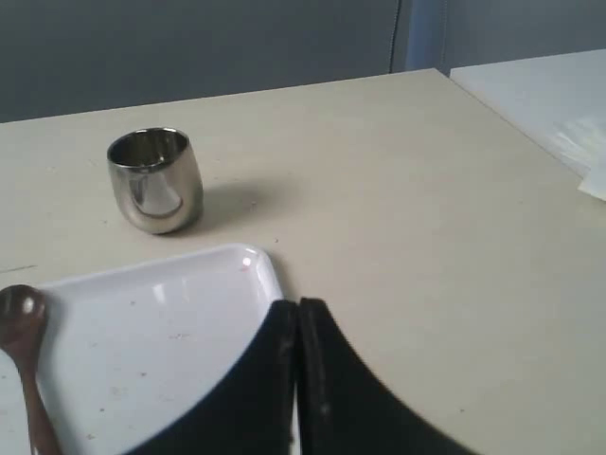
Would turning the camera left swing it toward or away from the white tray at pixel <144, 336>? Toward.
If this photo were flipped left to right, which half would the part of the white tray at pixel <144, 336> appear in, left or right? Right.
